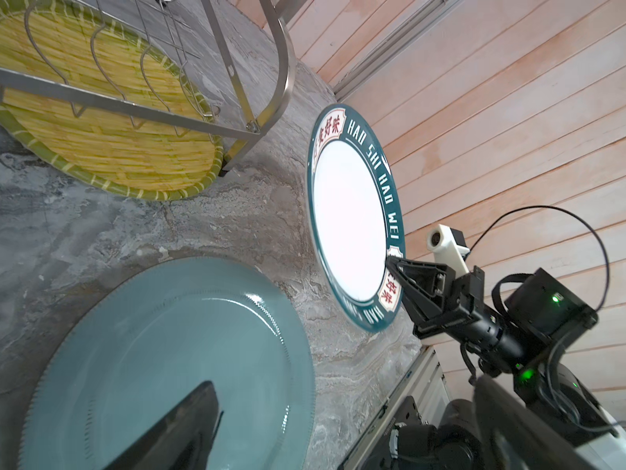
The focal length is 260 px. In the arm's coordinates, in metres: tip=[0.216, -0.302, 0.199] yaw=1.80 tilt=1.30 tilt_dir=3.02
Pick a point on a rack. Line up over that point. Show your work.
Rack: at (37, 85)
Where the gripper would land: (138, 431)
Error right in the picture ≈ -0.134 m
Error up in the picture ≈ 0.133 m
Picture right, in the arm's axes = (cos(yaw), sin(yaw)) = (cos(1.80), sin(1.80)) = (-0.227, 0.974)
Picture up, in the arm's axes = (-sin(yaw), cos(yaw)) = (-0.974, -0.227)
Move = error right · picture right + error up · picture up = -0.134 · (-0.227, 0.974) + 0.133 · (-0.974, -0.227) = (-0.099, -0.161) m
New position = tip + move = (0.216, -0.302) + (-0.099, -0.161) = (0.117, -0.463) m
Distance to move = √((-0.099)² + (-0.161)²) = 0.189 m
Lined up before moving (within 0.02 m)? 0.189 ≥ 0.02, so no
